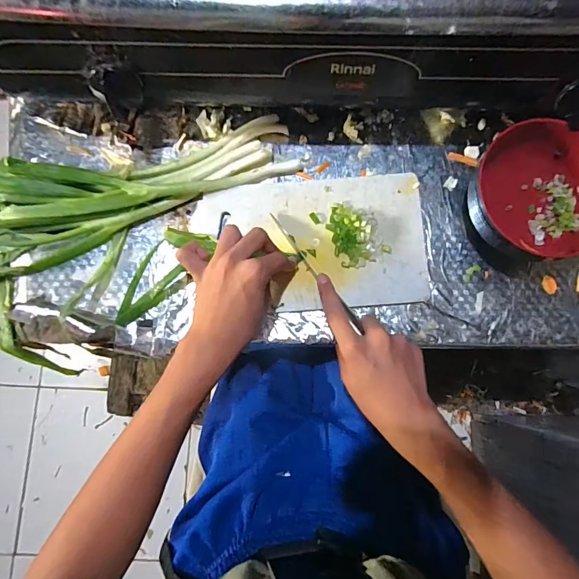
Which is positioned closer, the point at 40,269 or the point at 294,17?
the point at 294,17

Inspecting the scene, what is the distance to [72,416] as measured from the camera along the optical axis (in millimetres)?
1033

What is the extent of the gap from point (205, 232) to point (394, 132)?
25.0 cm

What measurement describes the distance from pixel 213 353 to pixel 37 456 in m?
0.977

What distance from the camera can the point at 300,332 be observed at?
0.432 metres

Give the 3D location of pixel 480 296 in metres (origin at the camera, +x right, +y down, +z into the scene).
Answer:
(0.217, 0.009, 0.432)

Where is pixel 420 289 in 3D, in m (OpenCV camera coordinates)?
(0.145, 0.001, 0.425)

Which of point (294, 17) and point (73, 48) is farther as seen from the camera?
point (73, 48)

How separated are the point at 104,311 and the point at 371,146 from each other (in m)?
0.361

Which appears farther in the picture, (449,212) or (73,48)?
(449,212)

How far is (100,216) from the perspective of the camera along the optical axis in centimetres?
43.6

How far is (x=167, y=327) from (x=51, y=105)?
296mm

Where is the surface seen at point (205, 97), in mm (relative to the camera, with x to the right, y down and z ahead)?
(-97, -222, 473)

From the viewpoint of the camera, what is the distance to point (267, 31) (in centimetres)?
32.9

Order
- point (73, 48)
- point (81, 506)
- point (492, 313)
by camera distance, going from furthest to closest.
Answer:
point (492, 313), point (73, 48), point (81, 506)

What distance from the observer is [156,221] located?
45.7 cm

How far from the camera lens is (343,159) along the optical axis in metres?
0.465

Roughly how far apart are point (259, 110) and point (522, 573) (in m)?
0.519

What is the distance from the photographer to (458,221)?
447 millimetres

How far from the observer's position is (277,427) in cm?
45.5

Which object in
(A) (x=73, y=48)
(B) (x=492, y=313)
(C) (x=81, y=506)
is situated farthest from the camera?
(B) (x=492, y=313)

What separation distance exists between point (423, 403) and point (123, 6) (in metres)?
0.409

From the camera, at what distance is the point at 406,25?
1.039ft
